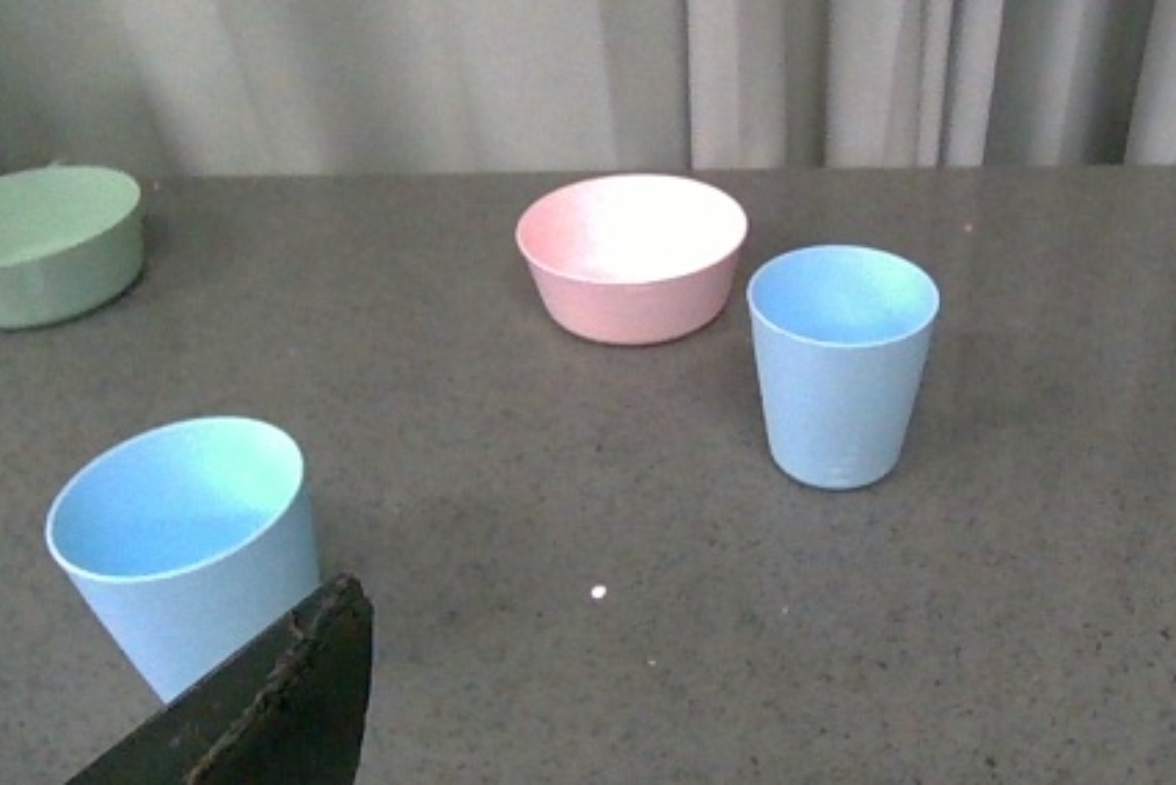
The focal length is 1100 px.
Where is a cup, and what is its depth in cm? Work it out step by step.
Position in the image: (844, 315)
Opposite edges: (844, 246), (844, 488)
Size in pixels = 488 - 246 = 242 px
Real size: about 10.5 cm
Distance = focal length * real size / size in pixels = 1100 * 10.5 / 242 = 47.7 cm
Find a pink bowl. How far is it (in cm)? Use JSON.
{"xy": [629, 257], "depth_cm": 63.0}
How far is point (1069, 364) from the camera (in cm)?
54.7
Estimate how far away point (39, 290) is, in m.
0.575
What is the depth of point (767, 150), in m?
0.742
